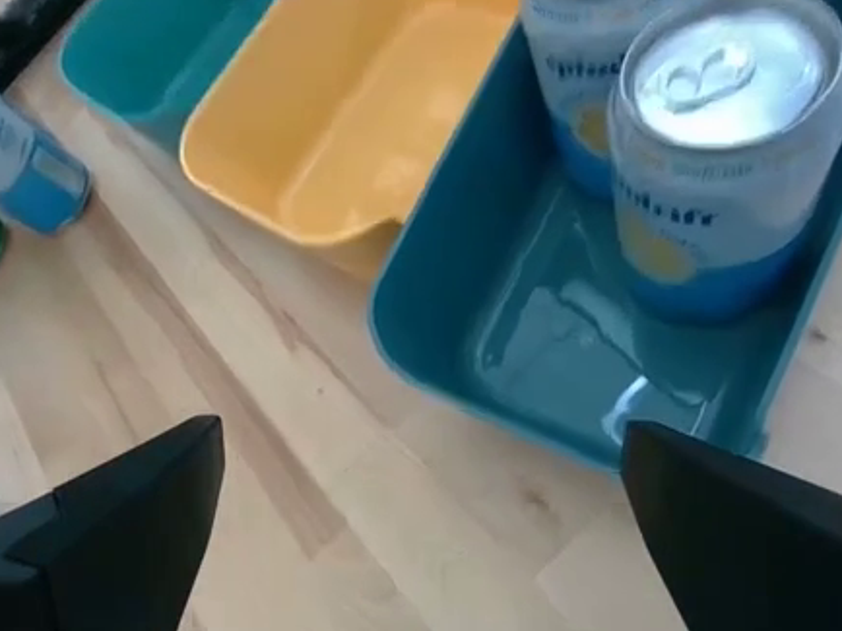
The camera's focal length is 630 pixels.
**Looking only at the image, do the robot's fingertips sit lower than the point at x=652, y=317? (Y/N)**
Y

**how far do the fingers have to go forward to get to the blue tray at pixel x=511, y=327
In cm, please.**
Approximately 18.7cm

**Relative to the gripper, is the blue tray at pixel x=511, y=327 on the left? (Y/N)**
N

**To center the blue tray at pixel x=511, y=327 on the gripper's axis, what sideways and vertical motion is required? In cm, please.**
5.9cm right, 4.9cm down

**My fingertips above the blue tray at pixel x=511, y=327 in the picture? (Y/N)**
N

